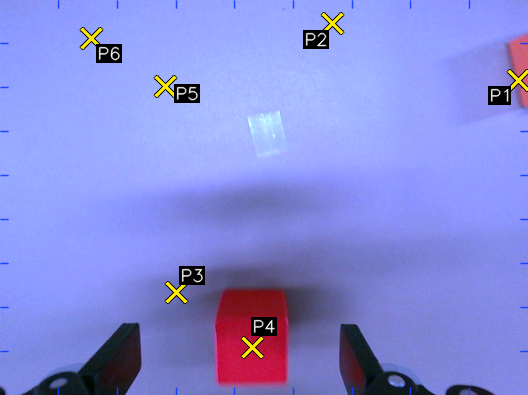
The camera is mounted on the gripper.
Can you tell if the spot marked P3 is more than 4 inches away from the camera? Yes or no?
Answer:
Yes
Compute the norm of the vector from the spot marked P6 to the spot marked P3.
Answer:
Around 7.7 inches
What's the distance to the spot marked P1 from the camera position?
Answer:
Around 9.7 inches
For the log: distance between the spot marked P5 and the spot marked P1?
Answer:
Around 10.1 inches
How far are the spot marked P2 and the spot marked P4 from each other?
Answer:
Around 9.1 inches
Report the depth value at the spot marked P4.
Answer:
Around 8.7 inches
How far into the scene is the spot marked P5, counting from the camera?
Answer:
Around 9.6 inches
